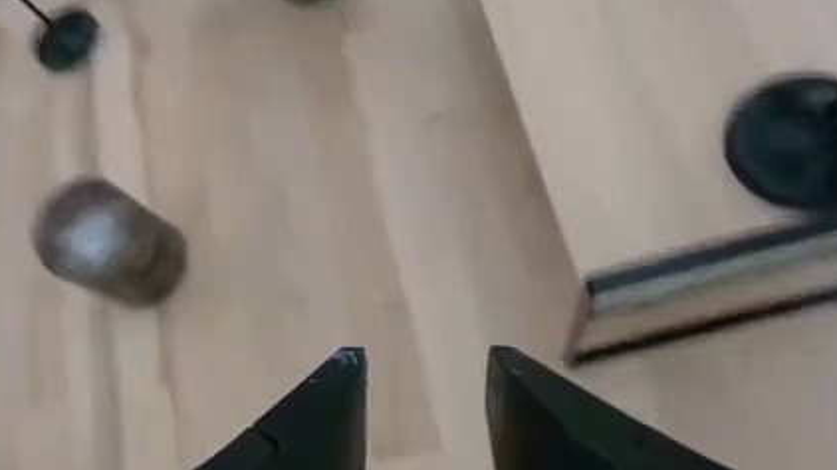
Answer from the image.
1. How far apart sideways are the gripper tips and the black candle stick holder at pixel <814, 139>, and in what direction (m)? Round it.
Something like 0.19 metres to the right.
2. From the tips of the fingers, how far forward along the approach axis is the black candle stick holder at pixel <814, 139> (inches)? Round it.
Estimated 7 inches.
